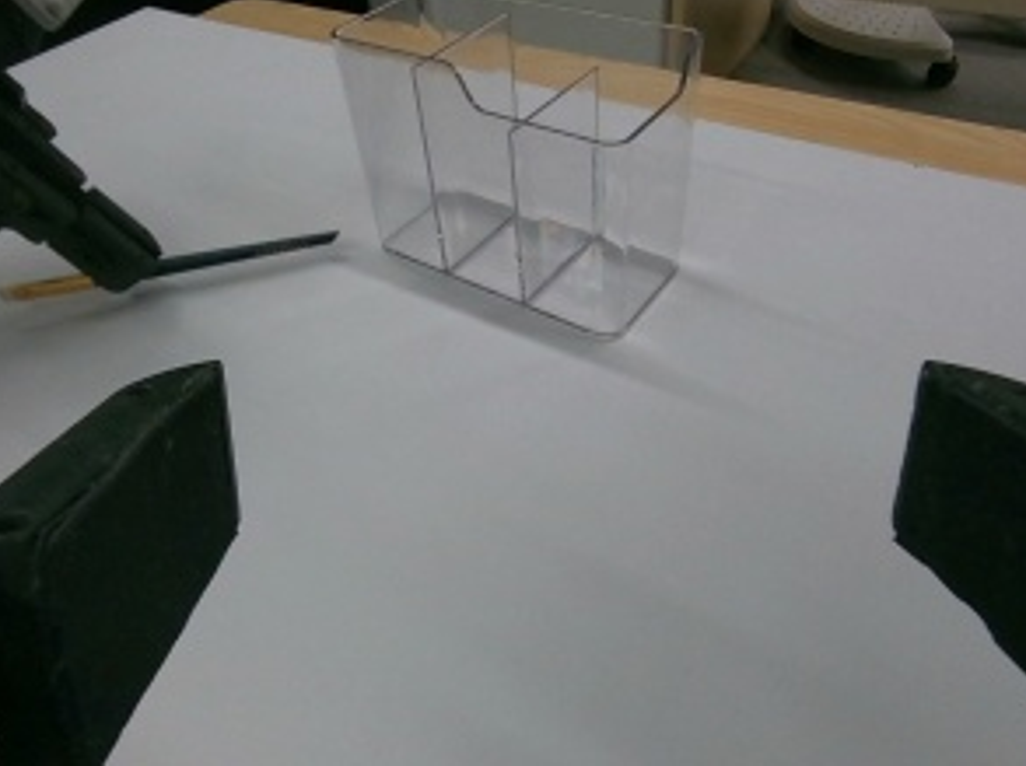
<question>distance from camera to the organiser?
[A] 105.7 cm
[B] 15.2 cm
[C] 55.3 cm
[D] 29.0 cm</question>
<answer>D</answer>
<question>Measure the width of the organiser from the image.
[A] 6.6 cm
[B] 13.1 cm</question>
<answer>B</answer>
